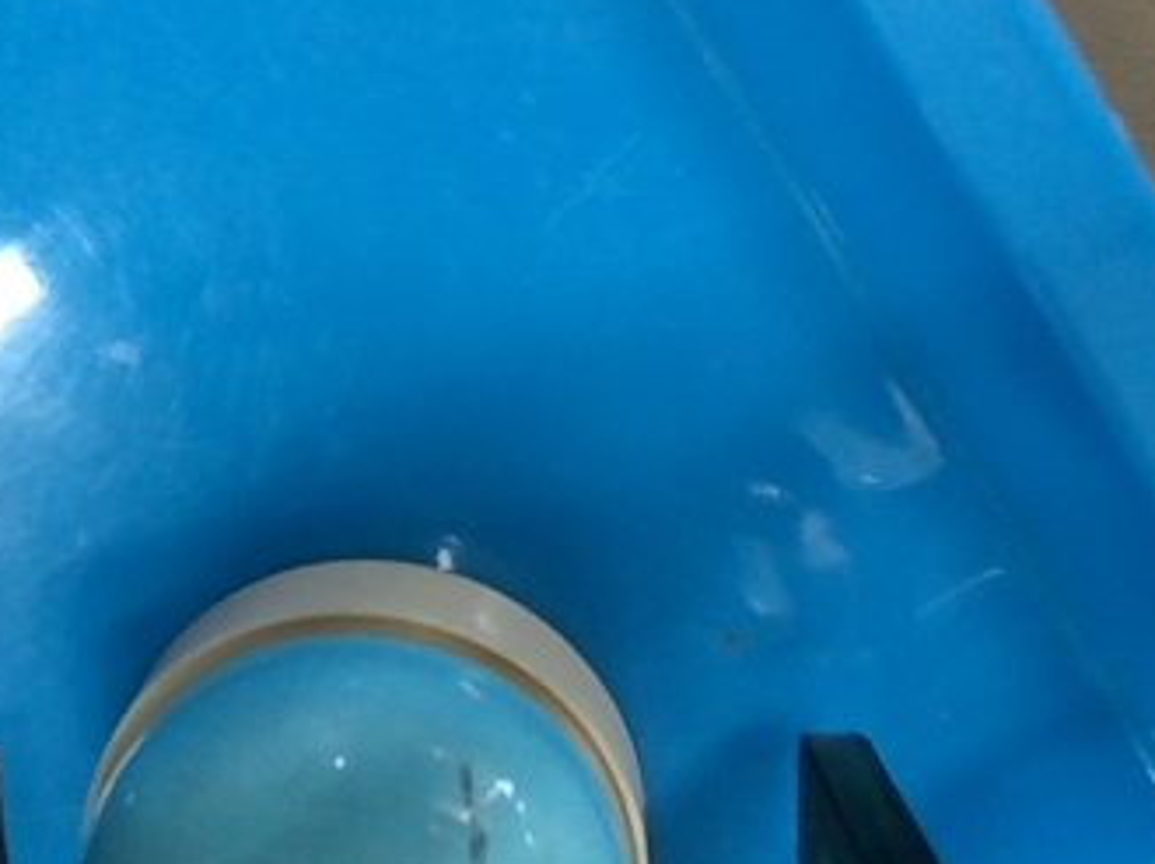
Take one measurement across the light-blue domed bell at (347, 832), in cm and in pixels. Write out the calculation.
Actual size: about 5.9 cm
Edge pixels: (85, 832), (645, 832)
Apparent size = 645 - 85 = 560 px
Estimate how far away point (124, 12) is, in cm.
15.3
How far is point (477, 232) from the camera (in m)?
0.15
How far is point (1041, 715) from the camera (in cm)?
15.7
